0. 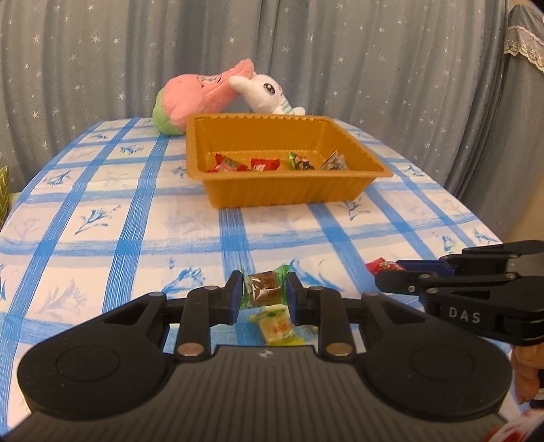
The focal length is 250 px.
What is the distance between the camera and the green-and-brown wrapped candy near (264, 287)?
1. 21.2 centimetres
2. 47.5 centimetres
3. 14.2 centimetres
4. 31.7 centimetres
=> 3. 14.2 centimetres
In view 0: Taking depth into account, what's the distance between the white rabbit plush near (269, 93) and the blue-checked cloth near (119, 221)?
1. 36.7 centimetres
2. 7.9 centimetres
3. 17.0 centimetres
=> 1. 36.7 centimetres
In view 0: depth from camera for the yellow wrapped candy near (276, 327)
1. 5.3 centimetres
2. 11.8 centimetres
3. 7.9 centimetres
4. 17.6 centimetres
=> 4. 17.6 centimetres
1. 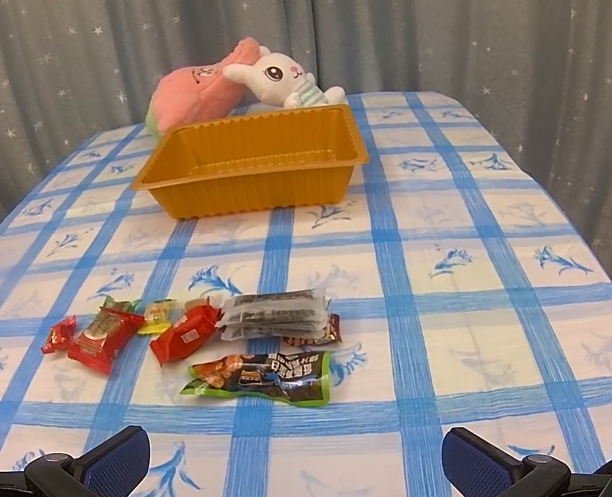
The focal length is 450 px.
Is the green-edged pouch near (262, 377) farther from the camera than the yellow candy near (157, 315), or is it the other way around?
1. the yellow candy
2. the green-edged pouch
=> 1. the yellow candy
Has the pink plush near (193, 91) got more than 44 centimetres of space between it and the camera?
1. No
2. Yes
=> 2. Yes
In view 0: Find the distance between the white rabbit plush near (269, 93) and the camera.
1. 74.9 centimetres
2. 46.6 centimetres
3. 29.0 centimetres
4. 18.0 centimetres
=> 2. 46.6 centimetres
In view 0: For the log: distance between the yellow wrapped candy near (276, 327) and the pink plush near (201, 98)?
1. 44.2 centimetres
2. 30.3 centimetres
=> 1. 44.2 centimetres
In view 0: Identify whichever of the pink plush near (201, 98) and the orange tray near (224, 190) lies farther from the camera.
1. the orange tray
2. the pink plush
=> 2. the pink plush
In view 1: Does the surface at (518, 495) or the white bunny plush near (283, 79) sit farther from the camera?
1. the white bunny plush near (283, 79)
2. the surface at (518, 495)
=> 1. the white bunny plush near (283, 79)
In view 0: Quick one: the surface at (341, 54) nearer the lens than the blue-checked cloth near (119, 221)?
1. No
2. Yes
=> 1. No
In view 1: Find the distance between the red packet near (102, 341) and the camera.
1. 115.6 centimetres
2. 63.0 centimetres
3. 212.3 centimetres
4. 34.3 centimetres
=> 4. 34.3 centimetres
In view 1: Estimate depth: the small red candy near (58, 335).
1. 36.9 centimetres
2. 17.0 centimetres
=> 1. 36.9 centimetres
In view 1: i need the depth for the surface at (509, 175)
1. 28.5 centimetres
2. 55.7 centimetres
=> 2. 55.7 centimetres
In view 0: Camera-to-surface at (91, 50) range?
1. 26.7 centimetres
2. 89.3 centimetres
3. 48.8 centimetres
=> 3. 48.8 centimetres
